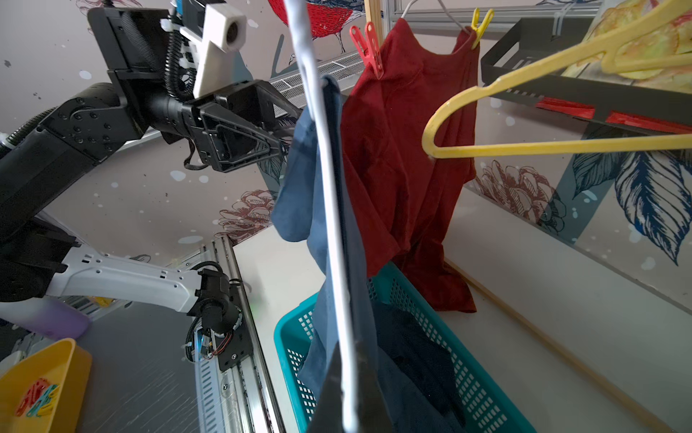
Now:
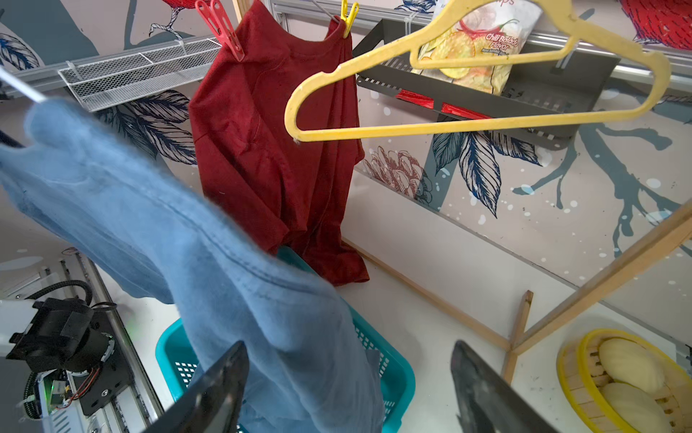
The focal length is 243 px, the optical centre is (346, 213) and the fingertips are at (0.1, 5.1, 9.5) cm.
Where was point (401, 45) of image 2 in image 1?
[593, 46]
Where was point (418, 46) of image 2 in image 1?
[620, 44]
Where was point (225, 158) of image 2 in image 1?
[356, 171]
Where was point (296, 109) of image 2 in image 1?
[438, 125]
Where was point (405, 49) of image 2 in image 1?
[598, 50]
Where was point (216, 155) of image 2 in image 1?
[350, 169]
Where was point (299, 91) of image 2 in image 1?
[445, 107]
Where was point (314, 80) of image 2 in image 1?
[465, 95]
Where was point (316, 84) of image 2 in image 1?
[467, 99]
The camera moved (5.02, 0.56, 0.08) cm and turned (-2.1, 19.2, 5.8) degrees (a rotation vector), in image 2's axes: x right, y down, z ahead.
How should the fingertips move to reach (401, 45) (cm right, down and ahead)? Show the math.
Same point in image 1: (593, 46)
Lens distortion: small
Corrected for the turn = (593, 46) rotated by (2.1, -19.2, -5.8) degrees = (456, 54)
Shift in x = 456 - 401 = 55 px
Pixels from centre = 456 - 346 = 110 px
Depth = (focal length · move right - pixels from centre · move ahead) / shift = (243 · 5.02 - 110 · 0.08) / 55 = (1219.86 - 8.8) / 55 = 1211.06 / 55 = 22.0 cm
Right of the camera ≈ 4.9 cm
Down from the camera ≈ -14.2 cm
Offset = (right, down, depth) - fingertips = (4.9, -14.2, 22.0) - (0.1, 5.1, 9.5) = (4.8, -19.3, 12.5) cm
Between the fingers? no
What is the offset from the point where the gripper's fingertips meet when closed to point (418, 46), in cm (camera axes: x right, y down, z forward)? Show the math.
Same point in image 1: (620, 44)
Lens distortion: small
Corrected for the turn = (620, 44) rotated by (2.1, -19.2, -5.8) degrees = (473, 55)
Shift in x = 473 - 418 = 55 px
Pixels from centre = 473 - 346 = 127 px
Depth = (focal length · move right - pixels from centre · move ahead) / shift = (243 · 5.02 - 127 · 0.08) / 55 = (1219.86 - 10.16) / 55 = 1209.7 / 55 = 22.0 cm
Right of the camera ≈ 6.5 cm
Down from the camera ≈ -14.1 cm
Offset = (right, down, depth) - fingertips = (6.5, -14.1, 22.0) - (0.1, 5.1, 9.5) = (6.4, -19.2, 12.5) cm
Between the fingers? no
